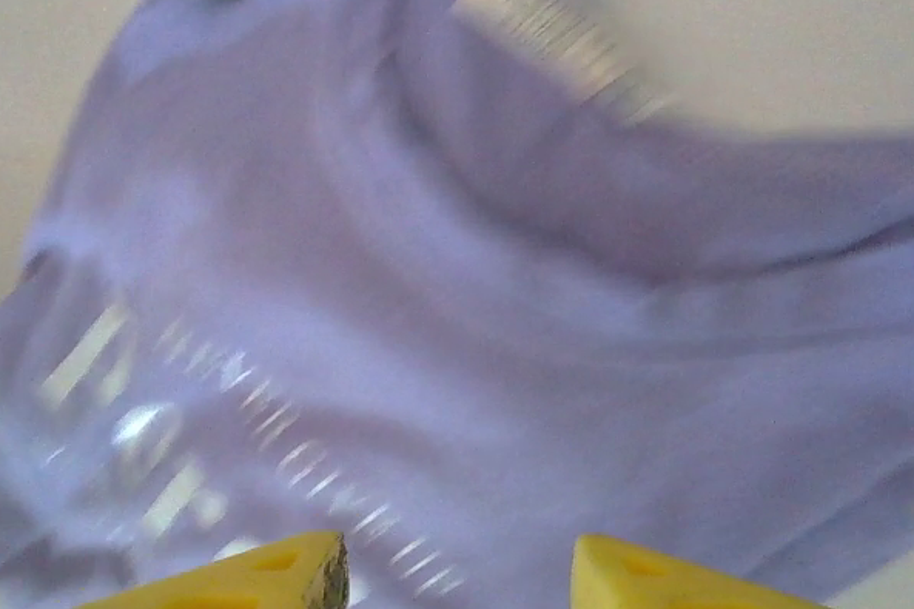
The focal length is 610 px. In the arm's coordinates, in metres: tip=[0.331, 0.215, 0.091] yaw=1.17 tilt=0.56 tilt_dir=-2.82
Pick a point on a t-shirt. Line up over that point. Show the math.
T-shirt: at (370, 285)
Going straight down, the gripper lands at: (569, 452)
Gap right in the image ~ -0.059 m
Gap up in the image ~ 0.046 m
Image right, in the arm's axes = (cos(yaw), sin(yaw)) = (cos(1.17), sin(1.17)) = (0.390, 0.921)
Image up, in the arm's axes = (-sin(yaw), cos(yaw)) = (-0.921, 0.390)
Move = gap right * image right + gap up * image up = -0.059 * (0.390, 0.921) + 0.046 * (-0.921, 0.390) = (-0.065, -0.036) m
New position = tip + move = (0.331, 0.215) + (-0.065, -0.036) = (0.266, 0.179) m
Distance to move = sqrt((-0.065)**2 + (-0.036)**2) = 0.074 m
Lined up to begin with (within 0.02 m)? 0.074 >= 0.02, so no
